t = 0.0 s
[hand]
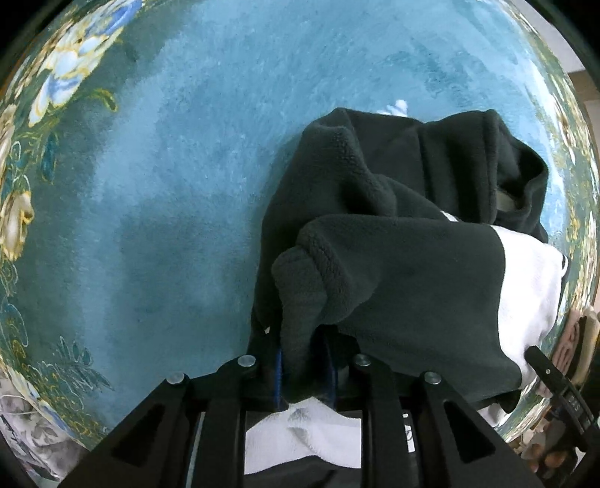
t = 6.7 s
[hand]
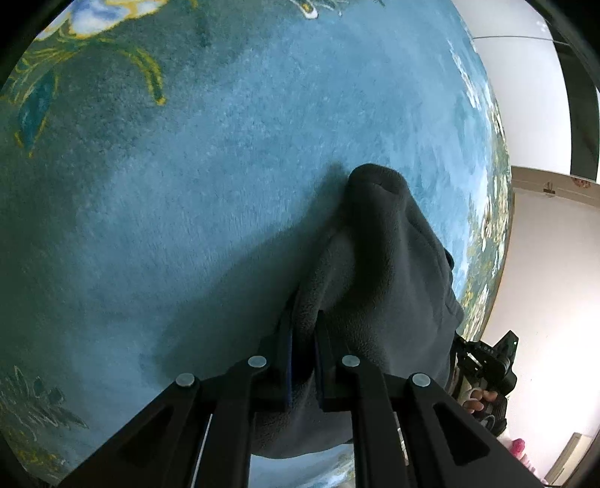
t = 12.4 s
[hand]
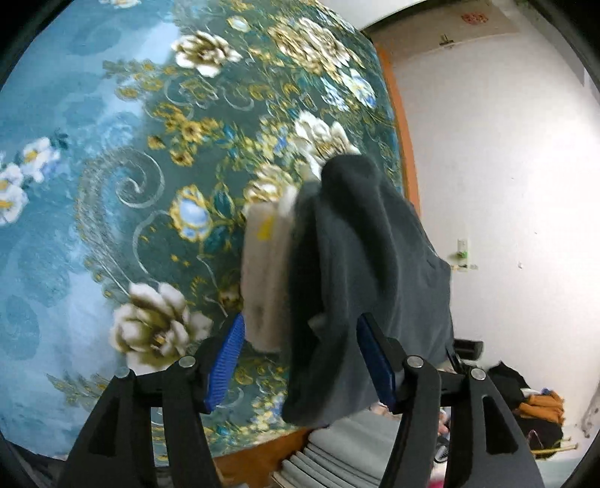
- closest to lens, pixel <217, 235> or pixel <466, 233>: pixel <217, 235>
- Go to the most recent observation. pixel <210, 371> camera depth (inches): 2.8
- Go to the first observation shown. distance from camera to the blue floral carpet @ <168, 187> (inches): 4.7
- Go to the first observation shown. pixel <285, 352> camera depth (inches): 3.6
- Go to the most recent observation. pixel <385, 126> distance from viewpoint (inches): 28.3
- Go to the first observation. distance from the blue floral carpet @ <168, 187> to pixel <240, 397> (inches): 4.7
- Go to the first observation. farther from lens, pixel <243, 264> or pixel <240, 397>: pixel <243, 264>
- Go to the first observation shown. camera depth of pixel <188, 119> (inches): 4.4
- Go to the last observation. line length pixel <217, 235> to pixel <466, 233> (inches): 66.3
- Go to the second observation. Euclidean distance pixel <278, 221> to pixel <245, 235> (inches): 1.0
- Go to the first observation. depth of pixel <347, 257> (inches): 3.9
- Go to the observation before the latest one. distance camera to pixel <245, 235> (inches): 5.5
